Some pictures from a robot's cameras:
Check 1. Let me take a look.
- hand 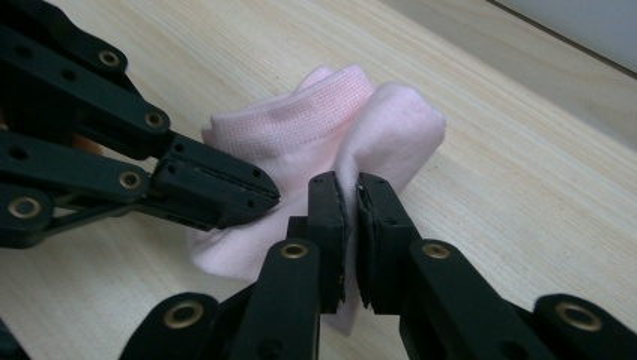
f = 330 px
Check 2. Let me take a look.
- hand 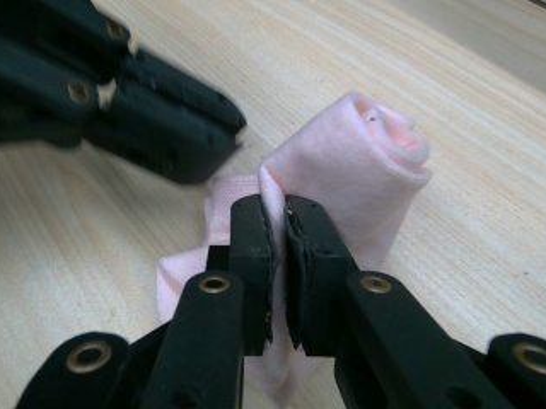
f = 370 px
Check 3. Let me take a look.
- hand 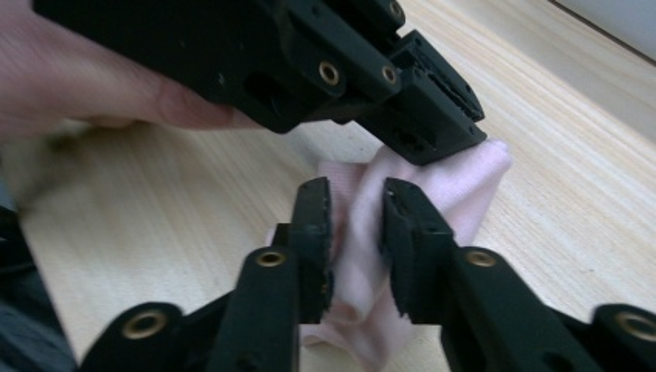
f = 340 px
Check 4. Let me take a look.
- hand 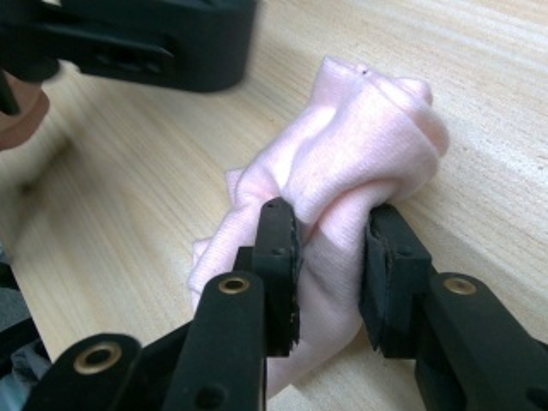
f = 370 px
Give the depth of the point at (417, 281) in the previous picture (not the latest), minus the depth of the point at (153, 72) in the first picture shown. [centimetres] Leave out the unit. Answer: -10.4
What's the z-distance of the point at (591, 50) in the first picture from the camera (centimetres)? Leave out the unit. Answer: 17.2
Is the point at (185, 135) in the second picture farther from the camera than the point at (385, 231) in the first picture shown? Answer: Yes
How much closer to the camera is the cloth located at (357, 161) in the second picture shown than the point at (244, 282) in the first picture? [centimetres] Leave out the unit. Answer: 4.1
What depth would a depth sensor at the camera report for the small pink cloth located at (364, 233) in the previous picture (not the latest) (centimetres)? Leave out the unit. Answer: 8.7
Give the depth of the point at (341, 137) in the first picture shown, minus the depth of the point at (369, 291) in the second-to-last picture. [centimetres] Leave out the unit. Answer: 3.0
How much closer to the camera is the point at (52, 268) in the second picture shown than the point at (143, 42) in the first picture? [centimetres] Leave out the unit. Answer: 4.7
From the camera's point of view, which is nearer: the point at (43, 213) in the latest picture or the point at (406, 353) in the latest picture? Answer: point at (406, 353) in the latest picture
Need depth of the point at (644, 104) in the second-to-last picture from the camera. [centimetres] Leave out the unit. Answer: 15.6
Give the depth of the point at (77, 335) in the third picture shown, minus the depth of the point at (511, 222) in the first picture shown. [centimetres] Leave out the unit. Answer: -2.2
